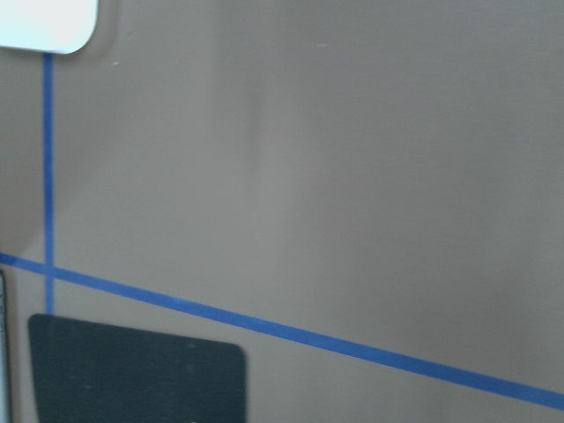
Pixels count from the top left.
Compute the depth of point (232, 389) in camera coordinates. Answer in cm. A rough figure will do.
30 centimeters
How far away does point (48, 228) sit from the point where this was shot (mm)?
332 millimeters
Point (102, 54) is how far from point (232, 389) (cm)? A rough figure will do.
26 centimeters
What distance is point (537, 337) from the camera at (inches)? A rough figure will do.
9 inches
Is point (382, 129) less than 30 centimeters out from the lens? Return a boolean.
true
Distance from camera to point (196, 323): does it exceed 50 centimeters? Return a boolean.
false
